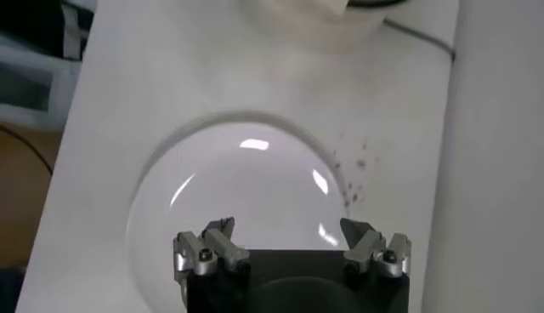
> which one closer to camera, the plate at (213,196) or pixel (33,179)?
plate at (213,196)
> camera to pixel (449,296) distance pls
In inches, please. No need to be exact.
18
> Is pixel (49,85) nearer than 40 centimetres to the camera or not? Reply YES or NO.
NO
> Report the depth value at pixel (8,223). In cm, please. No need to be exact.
98
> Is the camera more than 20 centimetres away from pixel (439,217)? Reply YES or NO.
YES
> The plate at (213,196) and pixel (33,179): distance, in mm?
978
